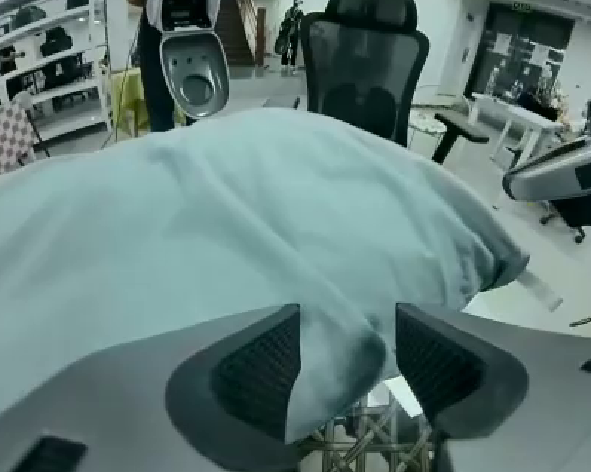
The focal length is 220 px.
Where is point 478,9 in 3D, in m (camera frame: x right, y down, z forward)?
(3.241, -4.297, 1.938)

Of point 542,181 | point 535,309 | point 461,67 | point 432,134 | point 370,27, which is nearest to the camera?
point 542,181

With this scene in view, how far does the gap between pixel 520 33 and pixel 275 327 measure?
577.2 cm

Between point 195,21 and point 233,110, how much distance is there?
186.5 centimetres

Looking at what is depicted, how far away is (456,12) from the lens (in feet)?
6.508

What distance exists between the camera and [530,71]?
1957mm

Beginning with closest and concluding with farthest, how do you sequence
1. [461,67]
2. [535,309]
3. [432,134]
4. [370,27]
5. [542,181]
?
[542,181] → [370,27] → [535,309] → [432,134] → [461,67]

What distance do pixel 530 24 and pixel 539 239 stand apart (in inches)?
180.38

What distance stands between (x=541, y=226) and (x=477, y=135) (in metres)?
1.608

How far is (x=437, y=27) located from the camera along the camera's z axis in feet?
7.112

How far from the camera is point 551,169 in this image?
92 mm

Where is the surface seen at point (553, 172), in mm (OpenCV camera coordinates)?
(186, -39, 91)

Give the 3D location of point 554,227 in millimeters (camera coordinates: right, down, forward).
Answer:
(2102, 43, 1088)

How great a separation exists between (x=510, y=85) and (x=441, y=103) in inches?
108.70

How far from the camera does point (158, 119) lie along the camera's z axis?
123.9 centimetres

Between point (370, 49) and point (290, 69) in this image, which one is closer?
point (370, 49)

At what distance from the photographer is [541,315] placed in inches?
29.25

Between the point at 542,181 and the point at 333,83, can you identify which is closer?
the point at 542,181

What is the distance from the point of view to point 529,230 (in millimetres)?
1122

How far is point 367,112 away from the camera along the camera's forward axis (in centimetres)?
77.7

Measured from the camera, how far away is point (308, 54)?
676 millimetres

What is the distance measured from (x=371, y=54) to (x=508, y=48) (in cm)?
495.0

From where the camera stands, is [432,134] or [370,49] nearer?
[370,49]
